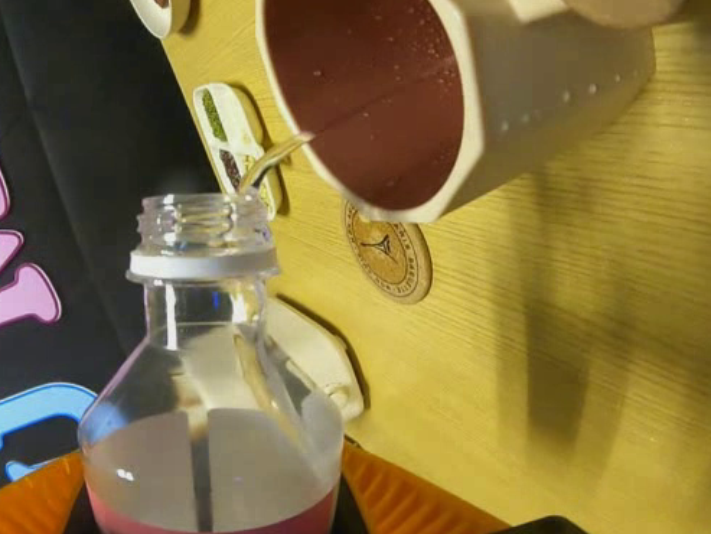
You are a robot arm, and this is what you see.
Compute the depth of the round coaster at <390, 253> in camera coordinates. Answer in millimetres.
372 millimetres
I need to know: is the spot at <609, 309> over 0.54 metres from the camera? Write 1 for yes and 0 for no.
0
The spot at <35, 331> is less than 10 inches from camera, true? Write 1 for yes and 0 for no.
0
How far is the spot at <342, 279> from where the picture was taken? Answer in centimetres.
48.3 centimetres
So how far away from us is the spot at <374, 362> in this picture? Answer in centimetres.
50.4 centimetres
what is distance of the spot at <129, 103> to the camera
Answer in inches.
25.1 inches
